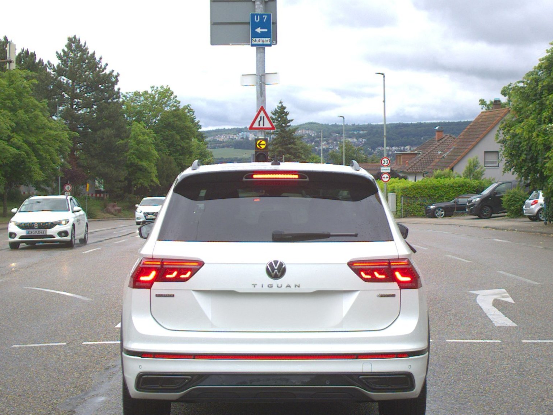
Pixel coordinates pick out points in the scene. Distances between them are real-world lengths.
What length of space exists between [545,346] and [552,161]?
121 ft

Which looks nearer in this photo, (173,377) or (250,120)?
(173,377)

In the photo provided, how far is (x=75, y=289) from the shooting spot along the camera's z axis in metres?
19.1

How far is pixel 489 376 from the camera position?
32.6 ft

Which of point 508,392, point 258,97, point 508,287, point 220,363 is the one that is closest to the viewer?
point 220,363

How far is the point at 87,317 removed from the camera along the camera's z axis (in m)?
14.8

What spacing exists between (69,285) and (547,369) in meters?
11.5

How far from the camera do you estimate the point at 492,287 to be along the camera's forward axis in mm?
18657

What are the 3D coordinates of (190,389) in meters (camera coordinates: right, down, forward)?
(-0.46, 0.98, 6.74)

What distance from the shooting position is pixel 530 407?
28.2 feet

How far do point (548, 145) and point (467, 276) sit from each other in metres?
28.4

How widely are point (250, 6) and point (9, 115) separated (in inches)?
1317

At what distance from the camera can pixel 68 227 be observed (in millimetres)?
34677

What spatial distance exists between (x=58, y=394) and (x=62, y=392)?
9 centimetres

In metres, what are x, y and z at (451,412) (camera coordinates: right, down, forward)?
(1.19, 1.38, 8.42)

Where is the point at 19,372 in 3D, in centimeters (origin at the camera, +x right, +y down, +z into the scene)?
(-212, 135, 1025)

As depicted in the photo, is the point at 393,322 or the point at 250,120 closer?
the point at 393,322

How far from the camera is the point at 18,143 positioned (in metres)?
74.5

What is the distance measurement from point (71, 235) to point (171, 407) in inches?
1106

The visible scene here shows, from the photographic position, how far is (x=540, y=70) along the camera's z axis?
50074mm

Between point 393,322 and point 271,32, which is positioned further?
point 271,32

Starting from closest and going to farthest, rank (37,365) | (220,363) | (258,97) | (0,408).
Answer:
(220,363) < (0,408) < (37,365) < (258,97)

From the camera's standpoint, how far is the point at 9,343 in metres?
12.5
